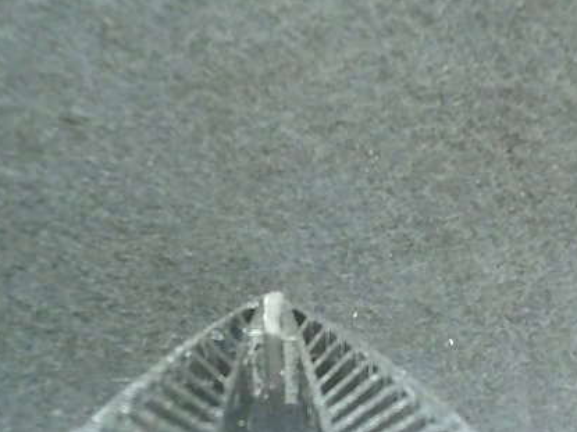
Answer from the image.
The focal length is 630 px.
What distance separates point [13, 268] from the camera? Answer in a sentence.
The estimated depth of point [13, 268] from the camera is 5in.

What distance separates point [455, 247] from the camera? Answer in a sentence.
The estimated depth of point [455, 247] from the camera is 5in.

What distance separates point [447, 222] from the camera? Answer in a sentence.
The estimated depth of point [447, 222] from the camera is 5in.

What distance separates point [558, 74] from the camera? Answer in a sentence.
The estimated depth of point [558, 74] from the camera is 5in.

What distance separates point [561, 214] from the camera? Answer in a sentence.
The estimated depth of point [561, 214] from the camera is 5in.

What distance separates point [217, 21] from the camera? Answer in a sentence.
The estimated depth of point [217, 21] from the camera is 5in.

